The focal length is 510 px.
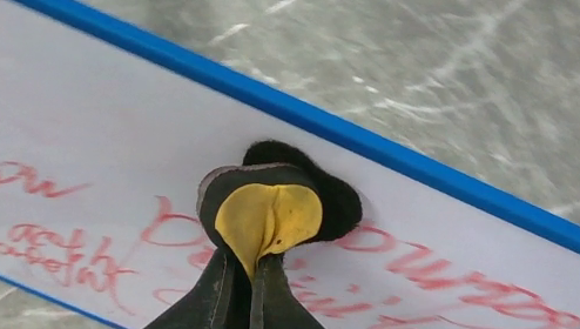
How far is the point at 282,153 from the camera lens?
152mm

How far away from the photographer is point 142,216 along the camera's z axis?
0.664ft

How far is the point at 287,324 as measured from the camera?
8.7 cm

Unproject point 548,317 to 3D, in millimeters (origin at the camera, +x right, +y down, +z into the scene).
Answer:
(84, 50, 165)

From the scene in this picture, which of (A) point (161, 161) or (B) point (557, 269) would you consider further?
(A) point (161, 161)

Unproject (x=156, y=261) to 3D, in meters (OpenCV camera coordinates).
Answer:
(-0.061, 0.044, 0.226)

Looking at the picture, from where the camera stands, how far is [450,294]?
0.573 feet

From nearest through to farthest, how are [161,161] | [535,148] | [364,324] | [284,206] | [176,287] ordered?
[284,206]
[161,161]
[364,324]
[176,287]
[535,148]

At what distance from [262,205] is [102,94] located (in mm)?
65

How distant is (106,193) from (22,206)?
1.97 inches

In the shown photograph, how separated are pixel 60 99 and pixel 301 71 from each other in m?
0.194

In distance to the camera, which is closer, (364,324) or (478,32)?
(364,324)

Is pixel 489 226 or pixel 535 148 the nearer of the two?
pixel 489 226

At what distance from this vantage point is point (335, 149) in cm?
14.5

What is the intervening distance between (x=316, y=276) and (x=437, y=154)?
0.164 m

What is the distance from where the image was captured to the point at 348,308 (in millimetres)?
202

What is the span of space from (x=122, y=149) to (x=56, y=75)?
33 millimetres

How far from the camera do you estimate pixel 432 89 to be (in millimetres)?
332

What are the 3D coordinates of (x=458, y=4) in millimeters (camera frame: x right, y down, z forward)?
(109, -103, 342)

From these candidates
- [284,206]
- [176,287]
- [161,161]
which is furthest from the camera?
[176,287]

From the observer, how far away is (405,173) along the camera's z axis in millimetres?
143

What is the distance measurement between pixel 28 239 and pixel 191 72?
150 mm

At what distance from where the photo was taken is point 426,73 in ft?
1.096
